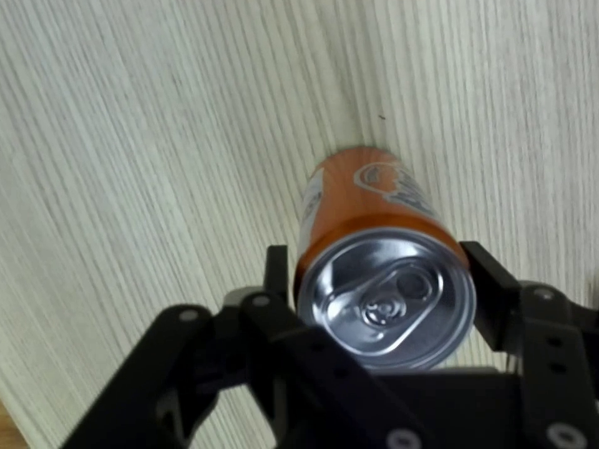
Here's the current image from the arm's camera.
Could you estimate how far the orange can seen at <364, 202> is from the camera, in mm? 150 millimeters
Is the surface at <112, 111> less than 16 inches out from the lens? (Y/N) Y
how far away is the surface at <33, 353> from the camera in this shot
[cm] 28.2 centimeters
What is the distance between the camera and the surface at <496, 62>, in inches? 8.3 inches
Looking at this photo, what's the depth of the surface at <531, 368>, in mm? 88 millimeters
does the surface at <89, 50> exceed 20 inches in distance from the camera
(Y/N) N
